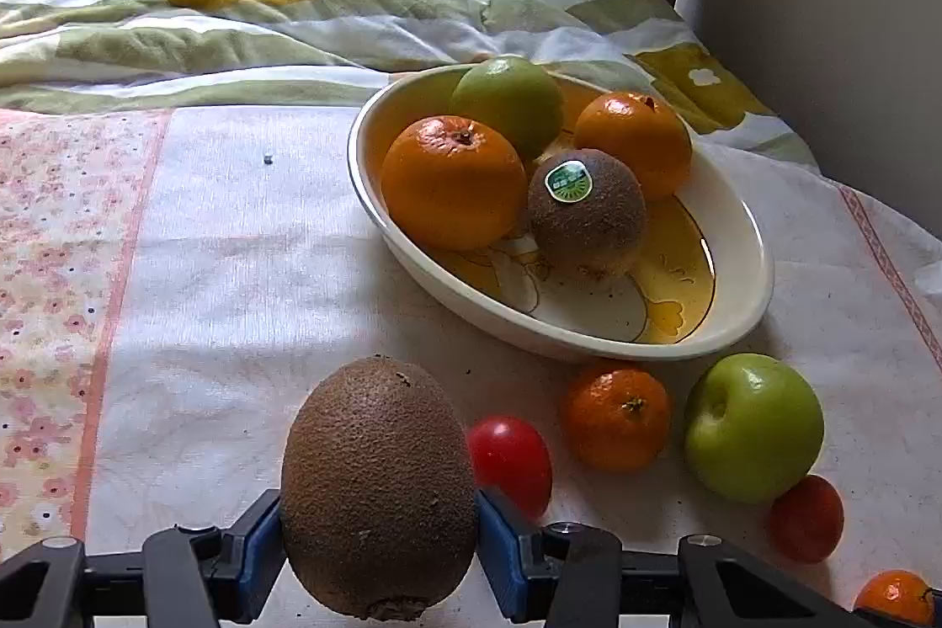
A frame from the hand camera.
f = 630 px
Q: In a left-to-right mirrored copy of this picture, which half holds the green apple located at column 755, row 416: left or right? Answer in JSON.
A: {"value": "left"}
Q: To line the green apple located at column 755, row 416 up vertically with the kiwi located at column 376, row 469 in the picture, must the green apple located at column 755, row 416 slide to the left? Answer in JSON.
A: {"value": "yes"}
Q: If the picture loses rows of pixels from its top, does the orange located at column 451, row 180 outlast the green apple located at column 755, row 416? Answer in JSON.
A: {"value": "no"}
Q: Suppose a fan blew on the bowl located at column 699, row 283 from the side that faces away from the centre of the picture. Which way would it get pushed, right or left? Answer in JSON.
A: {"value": "left"}
